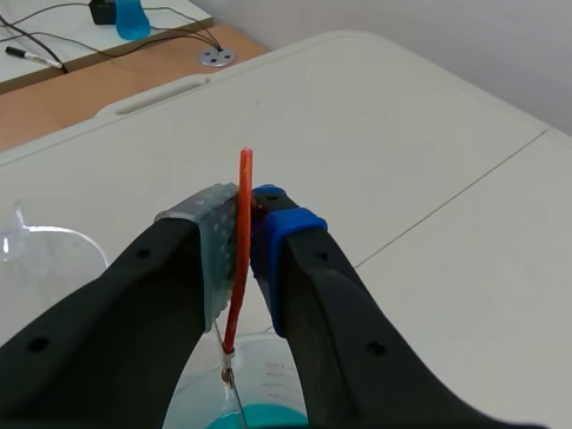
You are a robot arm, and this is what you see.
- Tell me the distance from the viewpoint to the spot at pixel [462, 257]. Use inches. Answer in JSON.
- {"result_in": 13.4}
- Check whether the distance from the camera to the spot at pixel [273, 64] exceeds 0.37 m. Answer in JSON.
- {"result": true}
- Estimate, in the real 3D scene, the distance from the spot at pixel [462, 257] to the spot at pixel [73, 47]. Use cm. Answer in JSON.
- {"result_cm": 88.1}
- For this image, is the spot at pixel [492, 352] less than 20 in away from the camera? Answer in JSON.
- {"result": true}
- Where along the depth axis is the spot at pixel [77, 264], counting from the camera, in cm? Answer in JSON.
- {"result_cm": 24.1}
